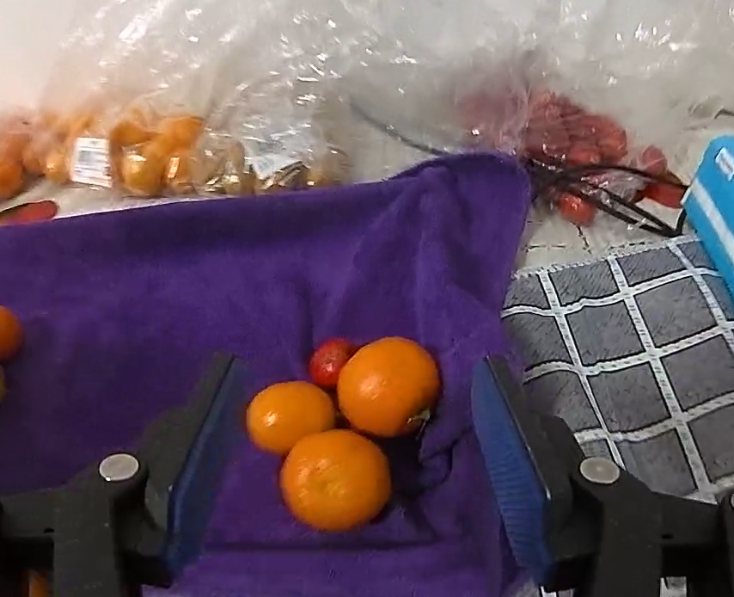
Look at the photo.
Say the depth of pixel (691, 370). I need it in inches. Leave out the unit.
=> 8.8
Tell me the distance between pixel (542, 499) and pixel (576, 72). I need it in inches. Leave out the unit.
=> 13.9
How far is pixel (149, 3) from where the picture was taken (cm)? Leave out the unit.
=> 32.2
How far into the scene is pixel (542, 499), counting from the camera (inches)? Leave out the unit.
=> 2.8
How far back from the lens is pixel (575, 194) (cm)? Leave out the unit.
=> 30.6
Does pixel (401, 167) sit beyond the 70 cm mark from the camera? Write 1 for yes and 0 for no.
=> 0
